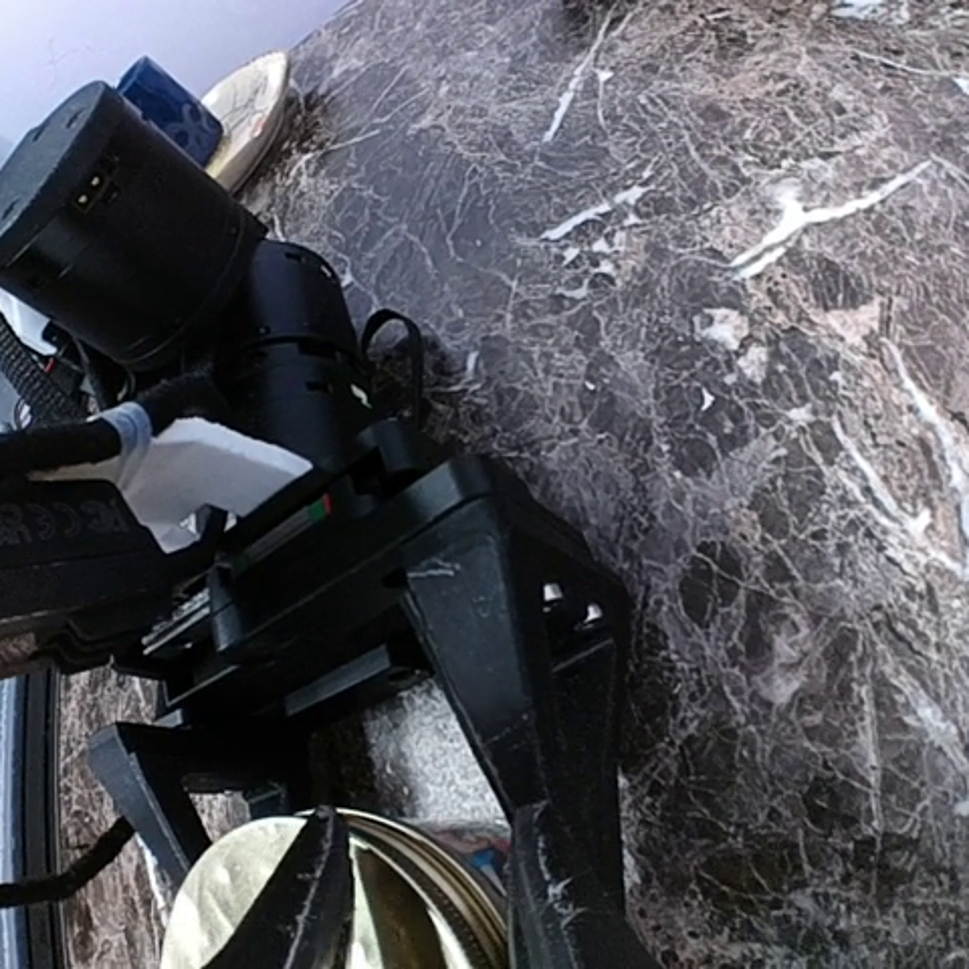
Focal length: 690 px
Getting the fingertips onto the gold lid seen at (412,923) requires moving zero centimetres to the left, one centimetre down and one centimetre back.
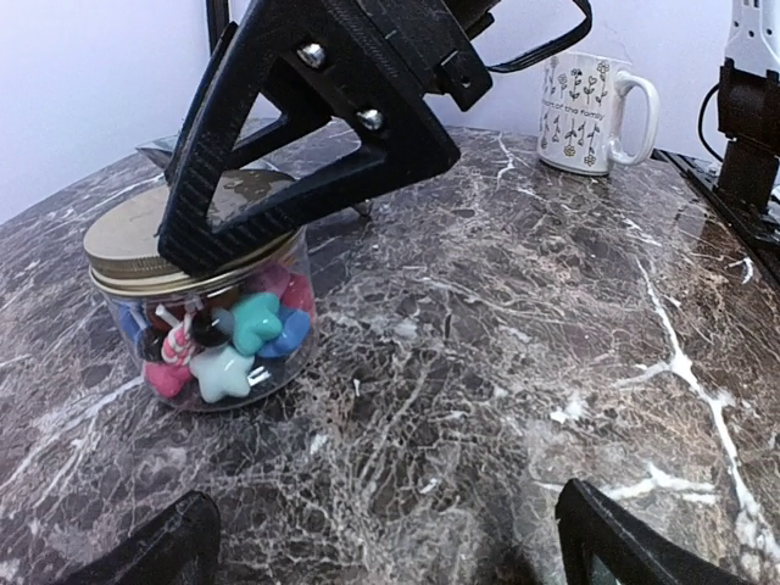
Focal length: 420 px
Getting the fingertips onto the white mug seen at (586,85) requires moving eighteen centimetres to the right, thirteen centimetres up and thirty centimetres forward.
